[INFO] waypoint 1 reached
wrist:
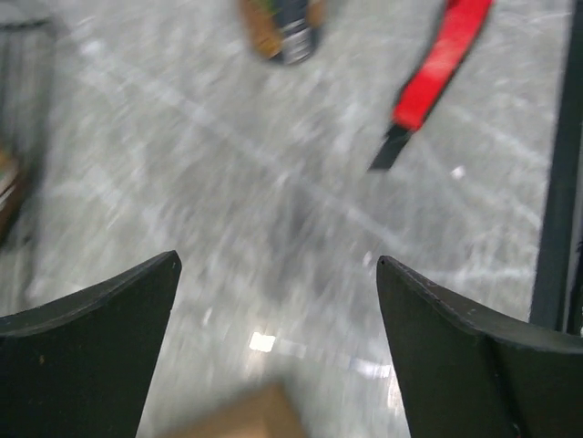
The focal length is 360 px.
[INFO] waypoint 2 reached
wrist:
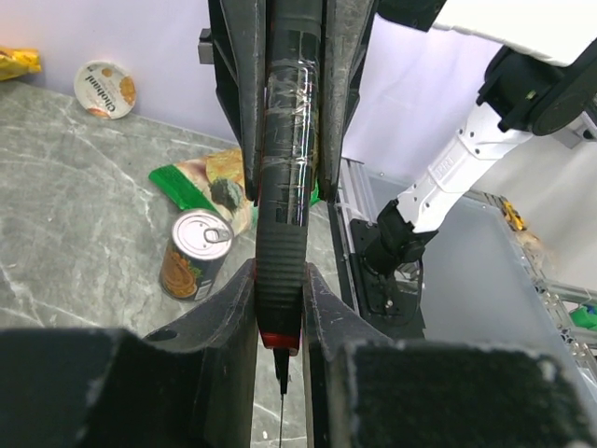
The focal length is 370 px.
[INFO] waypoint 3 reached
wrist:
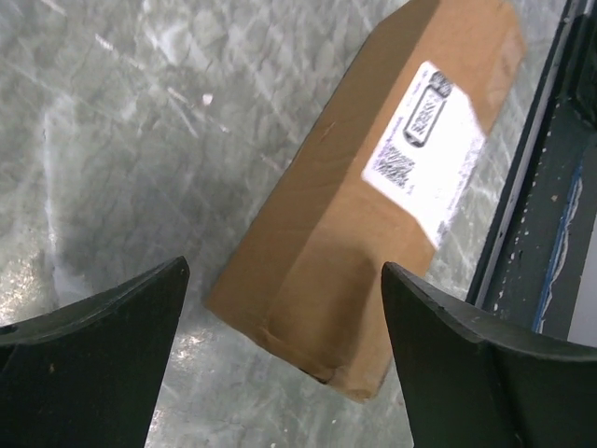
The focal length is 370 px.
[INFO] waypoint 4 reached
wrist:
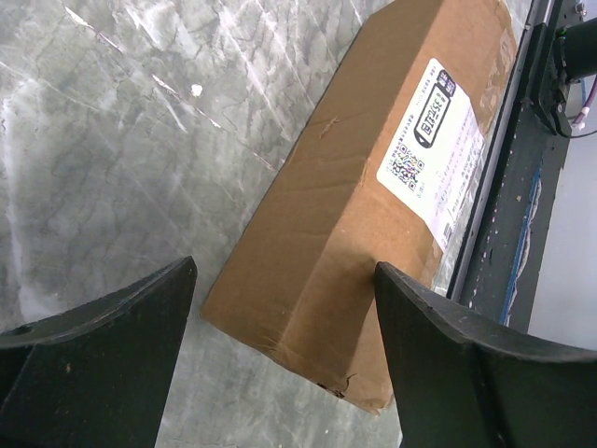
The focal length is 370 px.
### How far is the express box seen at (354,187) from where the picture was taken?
The z-distance from the camera to the express box seen at (354,187) is 147 millimeters.

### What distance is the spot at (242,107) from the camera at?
The scene depth at the spot at (242,107) is 200 millimeters.

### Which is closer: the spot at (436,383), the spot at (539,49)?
Depth-wise, of the spot at (436,383) and the spot at (539,49), the nearer is the spot at (436,383).

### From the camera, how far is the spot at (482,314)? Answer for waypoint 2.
In camera coordinates, the spot at (482,314) has a depth of 714 millimeters.

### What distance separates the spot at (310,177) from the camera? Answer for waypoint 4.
The distance from the camera to the spot at (310,177) is 178 millimeters.

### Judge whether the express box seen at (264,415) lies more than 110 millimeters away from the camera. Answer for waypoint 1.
yes

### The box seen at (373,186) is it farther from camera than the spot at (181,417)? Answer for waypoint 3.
no

